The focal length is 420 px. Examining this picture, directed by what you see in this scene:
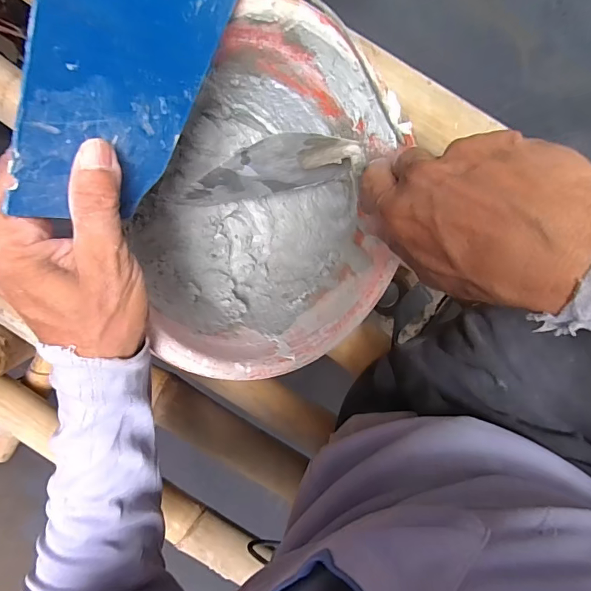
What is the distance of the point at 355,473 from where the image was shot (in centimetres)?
31.3

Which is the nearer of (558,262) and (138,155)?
(558,262)

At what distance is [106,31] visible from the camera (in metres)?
0.178

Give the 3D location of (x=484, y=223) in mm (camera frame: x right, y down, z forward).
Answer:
(85, -33, 201)

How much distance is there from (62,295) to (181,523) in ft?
1.358

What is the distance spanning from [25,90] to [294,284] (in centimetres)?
25.9

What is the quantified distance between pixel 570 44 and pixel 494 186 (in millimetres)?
577

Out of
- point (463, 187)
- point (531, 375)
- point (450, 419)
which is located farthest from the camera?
point (531, 375)

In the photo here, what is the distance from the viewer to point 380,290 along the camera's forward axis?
341mm

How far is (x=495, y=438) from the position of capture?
0.315m

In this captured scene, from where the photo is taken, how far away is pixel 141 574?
10.38 inches

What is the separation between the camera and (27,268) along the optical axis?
7.26 inches

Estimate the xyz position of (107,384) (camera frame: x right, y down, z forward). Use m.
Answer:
(-0.098, 0.046, 0.214)

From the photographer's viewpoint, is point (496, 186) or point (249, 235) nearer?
point (496, 186)

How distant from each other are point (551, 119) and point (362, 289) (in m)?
0.702

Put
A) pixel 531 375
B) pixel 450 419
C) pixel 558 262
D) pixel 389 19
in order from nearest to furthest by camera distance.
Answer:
pixel 558 262 < pixel 450 419 < pixel 531 375 < pixel 389 19

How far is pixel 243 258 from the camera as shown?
420 mm

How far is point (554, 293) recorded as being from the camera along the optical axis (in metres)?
0.188

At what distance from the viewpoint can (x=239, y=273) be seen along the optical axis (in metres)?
0.415

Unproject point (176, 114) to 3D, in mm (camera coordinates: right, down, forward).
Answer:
(-68, -103, 235)

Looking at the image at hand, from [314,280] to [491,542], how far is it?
0.224 meters

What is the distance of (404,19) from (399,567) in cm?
87.1

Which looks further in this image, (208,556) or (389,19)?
(389,19)
